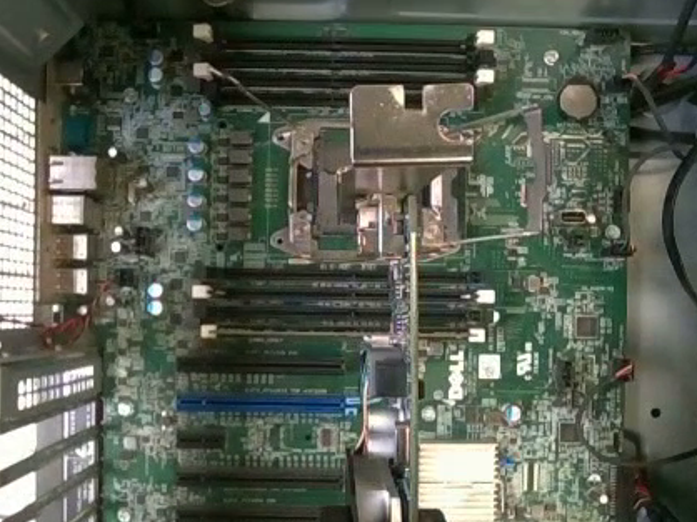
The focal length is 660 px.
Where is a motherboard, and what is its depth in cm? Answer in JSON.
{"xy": [245, 264], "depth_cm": 35.4}
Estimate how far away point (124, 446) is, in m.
0.356
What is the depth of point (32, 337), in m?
0.310
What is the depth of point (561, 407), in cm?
35.4
